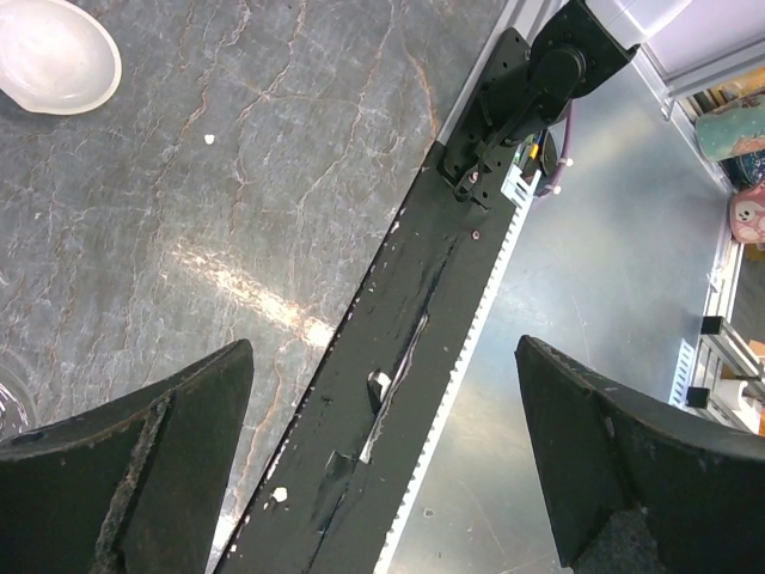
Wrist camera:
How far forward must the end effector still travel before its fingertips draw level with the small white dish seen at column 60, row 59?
18.7 cm

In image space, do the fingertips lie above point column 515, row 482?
yes

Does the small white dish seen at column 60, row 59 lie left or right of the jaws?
left

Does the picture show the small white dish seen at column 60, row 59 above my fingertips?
yes

